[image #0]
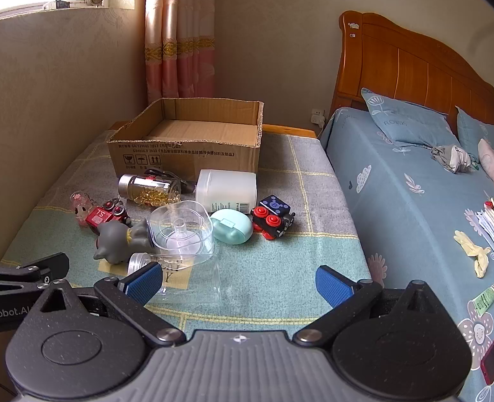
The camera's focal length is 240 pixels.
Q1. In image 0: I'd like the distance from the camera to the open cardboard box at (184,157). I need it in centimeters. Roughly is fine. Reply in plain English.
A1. About 36 cm.

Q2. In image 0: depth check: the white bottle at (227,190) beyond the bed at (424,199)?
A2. no

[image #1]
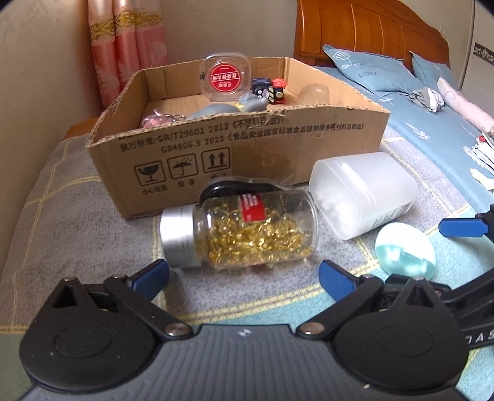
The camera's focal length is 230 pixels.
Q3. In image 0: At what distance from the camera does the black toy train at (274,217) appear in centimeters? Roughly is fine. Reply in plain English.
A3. About 31 cm.

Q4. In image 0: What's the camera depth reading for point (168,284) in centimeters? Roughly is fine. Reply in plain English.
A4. About 25 cm from the camera.

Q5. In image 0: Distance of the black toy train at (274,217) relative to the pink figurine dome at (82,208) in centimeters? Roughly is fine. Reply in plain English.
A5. Somewhere around 28 cm.

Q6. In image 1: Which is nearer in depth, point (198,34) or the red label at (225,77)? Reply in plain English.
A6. The red label at (225,77), I think.

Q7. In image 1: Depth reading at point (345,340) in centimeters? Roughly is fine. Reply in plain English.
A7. 5 cm, roughly.

